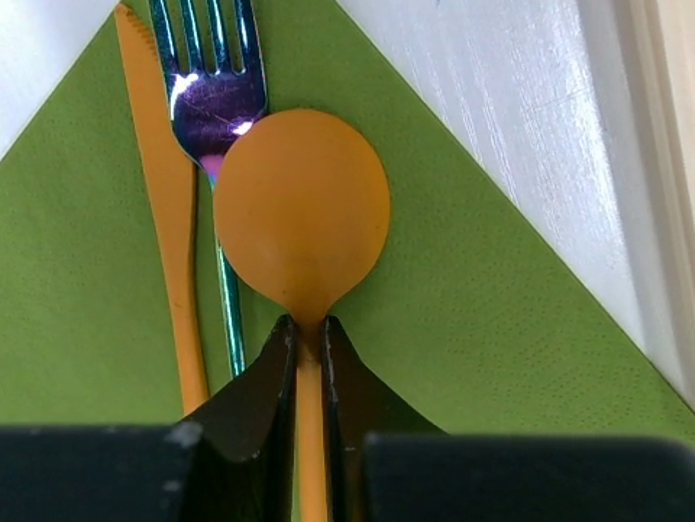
line length the orange knife at (165, 208) to the orange spoon at (300, 215):
38 mm
the spot at (689, 334) z distance from camera:
141 mm
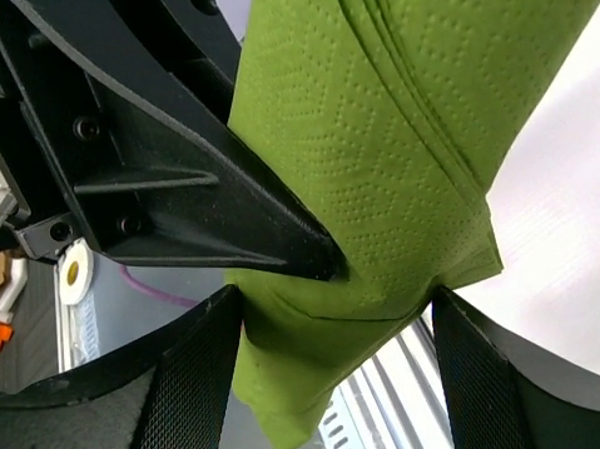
line length the spot at (504, 305) to the spot at (472, 129):
310 mm
the spot at (11, 90) z distance from camera:
134 mm
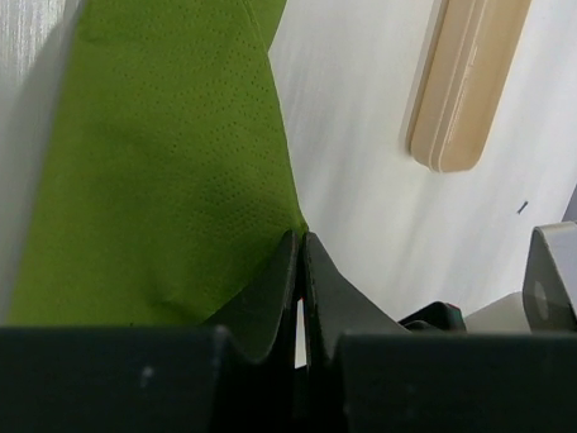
line length the paper napkin at (168, 157) to the spot at (552, 119):
360 mm
the spot at (552, 119) z distance from camera:
393 mm
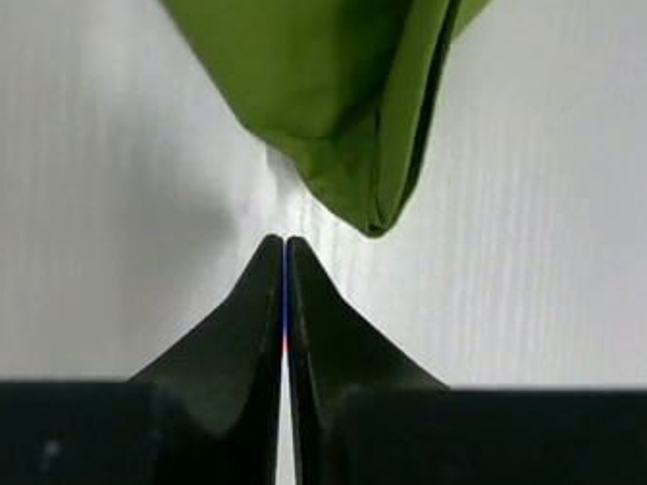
line length the spot at (499, 303) to the spot at (35, 222):
116 mm
the spot at (104, 35) z distance from camera:
147 mm
